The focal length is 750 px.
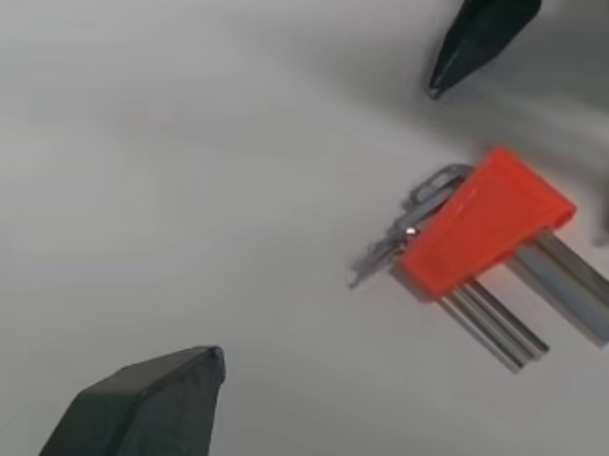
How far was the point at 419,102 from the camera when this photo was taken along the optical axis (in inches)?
9.34

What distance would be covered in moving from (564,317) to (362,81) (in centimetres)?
10.0

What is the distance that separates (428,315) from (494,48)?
0.308 ft

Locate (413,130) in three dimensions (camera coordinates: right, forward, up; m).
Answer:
(0.034, 0.231, 0.029)

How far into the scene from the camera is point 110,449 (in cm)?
7.0

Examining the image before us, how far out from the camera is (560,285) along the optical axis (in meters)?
0.20

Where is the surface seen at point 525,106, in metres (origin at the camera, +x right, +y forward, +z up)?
(0.070, 0.234, 0.038)

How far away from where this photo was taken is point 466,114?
23.4cm

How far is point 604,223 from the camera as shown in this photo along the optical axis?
20.9cm

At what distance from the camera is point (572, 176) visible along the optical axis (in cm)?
21.9

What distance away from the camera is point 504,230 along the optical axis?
0.20 m

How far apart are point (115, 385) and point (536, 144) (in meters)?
0.17

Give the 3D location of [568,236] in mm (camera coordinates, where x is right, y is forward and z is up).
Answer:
(75, 207, -2)

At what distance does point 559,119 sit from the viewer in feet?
0.76

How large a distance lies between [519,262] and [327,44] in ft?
0.33

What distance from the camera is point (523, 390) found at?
18.2 cm

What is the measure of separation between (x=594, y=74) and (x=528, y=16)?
0.03 metres
